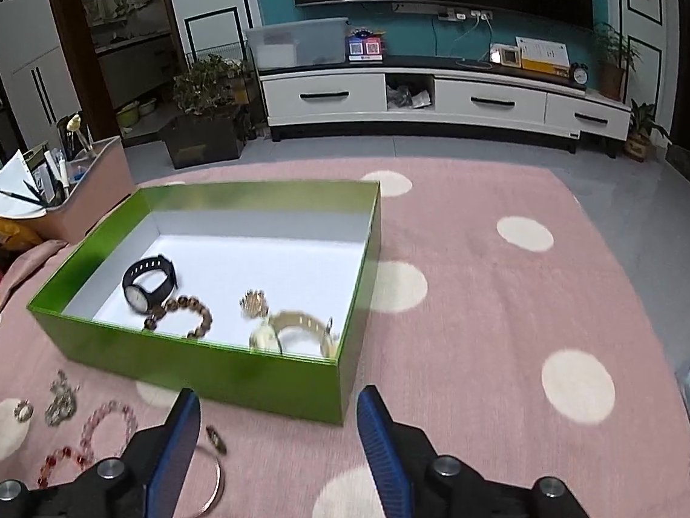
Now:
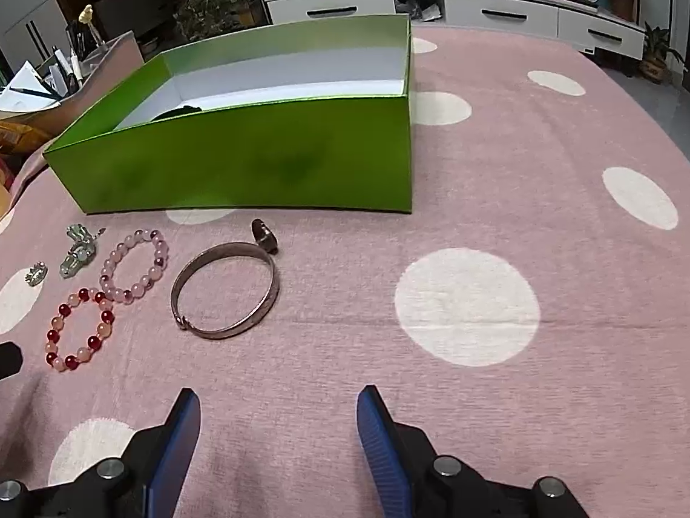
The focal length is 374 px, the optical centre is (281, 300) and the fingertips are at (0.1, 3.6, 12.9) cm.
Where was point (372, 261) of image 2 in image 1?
[301, 473]
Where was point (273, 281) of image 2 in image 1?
[220, 480]
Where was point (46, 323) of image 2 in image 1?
[35, 468]
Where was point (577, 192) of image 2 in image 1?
[508, 395]
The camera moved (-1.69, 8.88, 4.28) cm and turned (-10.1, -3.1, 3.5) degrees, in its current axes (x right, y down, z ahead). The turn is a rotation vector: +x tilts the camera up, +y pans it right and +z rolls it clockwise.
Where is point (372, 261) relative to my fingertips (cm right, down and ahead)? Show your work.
In image 1: (301, 473)
Lens distortion: too large to triangulate
Depth: about 18.9 cm
Right of the camera = (x - centre x) * depth / focal length = (372 - 281) * 18.9 / 374 = 4.6 cm
Down from the camera = (y - centre y) * depth / focal length = (261 - 300) * 18.9 / 374 = -2.0 cm
Offset = (right, down, depth) - fingertips = (4.6, -2.0, 18.9) - (0.1, 3.6, 12.9) = (4.5, -5.6, 6.0) cm
Between the fingers? no
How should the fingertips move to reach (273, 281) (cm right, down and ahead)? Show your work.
In image 1: (220, 480)
Lens distortion: too large to triangulate
Depth: about 19.1 cm
Right of the camera = (x - centre x) * depth / focal length = (273 - 281) * 19.1 / 374 = -0.4 cm
Down from the camera = (y - centre y) * depth / focal length = (281 - 300) * 19.1 / 374 = -1.0 cm
Offset = (right, down, depth) - fingertips = (-0.4, -1.0, 19.1) - (0.1, 3.6, 12.9) = (-0.5, -4.6, 6.2) cm
Between the fingers? no
